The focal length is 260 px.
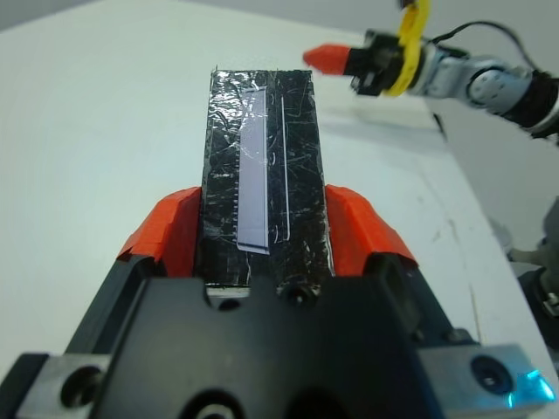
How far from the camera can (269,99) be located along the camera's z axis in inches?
5.59

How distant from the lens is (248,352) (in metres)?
0.046

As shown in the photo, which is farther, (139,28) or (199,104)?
(139,28)

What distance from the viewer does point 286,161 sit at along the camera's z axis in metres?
0.127

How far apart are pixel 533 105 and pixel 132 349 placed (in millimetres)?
432

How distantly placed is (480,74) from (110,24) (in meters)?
0.595

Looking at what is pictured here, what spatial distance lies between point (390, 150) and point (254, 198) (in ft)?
0.848

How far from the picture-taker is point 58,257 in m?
0.182

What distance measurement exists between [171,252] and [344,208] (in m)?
0.065

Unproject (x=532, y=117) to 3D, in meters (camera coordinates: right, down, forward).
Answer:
(0.310, -0.119, 0.292)

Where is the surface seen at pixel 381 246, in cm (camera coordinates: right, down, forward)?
(3.6, 0.8, 8.0)

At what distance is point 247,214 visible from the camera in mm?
116

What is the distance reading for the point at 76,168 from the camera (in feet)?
0.779

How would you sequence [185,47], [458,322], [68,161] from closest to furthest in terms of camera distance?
1. [458,322]
2. [68,161]
3. [185,47]

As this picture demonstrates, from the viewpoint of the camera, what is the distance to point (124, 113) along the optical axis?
0.987 ft

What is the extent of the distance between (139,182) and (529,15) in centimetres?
78.7

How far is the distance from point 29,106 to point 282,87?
31.4cm

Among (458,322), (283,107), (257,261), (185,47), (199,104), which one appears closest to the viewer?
(257,261)

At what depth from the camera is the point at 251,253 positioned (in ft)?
0.357

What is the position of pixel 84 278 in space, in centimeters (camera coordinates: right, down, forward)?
(-12.0, 3.9, 17.5)

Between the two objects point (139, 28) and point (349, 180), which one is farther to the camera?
point (139, 28)

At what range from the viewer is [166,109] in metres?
0.315

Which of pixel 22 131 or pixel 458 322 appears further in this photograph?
pixel 22 131
